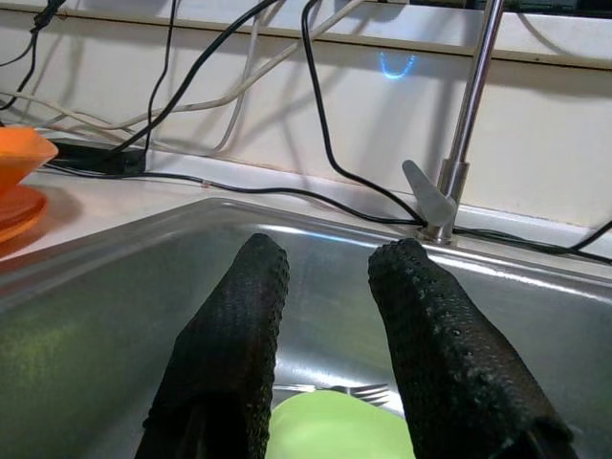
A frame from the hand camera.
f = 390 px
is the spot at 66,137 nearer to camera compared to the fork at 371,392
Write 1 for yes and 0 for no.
0
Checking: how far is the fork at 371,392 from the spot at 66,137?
56.0 cm
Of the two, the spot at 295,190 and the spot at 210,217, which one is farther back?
the spot at 295,190
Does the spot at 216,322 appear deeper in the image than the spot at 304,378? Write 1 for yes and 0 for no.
0
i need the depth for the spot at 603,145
39.9 cm
